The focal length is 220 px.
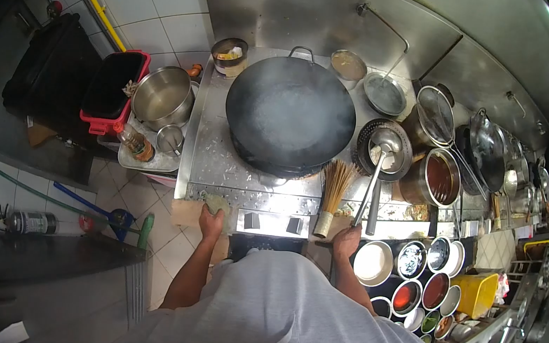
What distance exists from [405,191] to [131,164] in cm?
118.5

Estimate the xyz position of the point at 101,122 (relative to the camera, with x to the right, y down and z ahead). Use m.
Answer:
(-0.844, -0.240, 0.779)

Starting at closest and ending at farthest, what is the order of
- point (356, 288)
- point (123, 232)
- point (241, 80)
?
point (356, 288) < point (241, 80) < point (123, 232)

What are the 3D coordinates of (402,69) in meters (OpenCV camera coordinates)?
(0.727, -0.574, 0.961)

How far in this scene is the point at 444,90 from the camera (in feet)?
2.823

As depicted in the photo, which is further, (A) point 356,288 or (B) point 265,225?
(B) point 265,225

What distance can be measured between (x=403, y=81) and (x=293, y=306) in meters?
1.202

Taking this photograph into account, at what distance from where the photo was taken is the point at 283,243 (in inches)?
54.02

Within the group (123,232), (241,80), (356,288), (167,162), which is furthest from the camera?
(123,232)

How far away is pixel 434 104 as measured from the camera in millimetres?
696

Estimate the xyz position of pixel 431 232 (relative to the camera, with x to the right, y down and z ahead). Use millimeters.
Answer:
(693, 269, 738)

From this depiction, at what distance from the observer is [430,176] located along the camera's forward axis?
2.037 meters

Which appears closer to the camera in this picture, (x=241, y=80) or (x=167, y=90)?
(x=241, y=80)

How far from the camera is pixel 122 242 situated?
123.5 cm

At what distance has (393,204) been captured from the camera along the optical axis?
32.13 inches

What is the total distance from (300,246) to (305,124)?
94.6 cm

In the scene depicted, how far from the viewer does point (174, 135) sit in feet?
2.684

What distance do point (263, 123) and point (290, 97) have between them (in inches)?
6.22

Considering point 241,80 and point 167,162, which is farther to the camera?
point 167,162

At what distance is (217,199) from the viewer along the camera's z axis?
2.256 feet

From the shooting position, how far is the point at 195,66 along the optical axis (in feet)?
3.899

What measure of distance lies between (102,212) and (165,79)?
123.9 centimetres

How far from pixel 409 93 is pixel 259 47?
840 mm
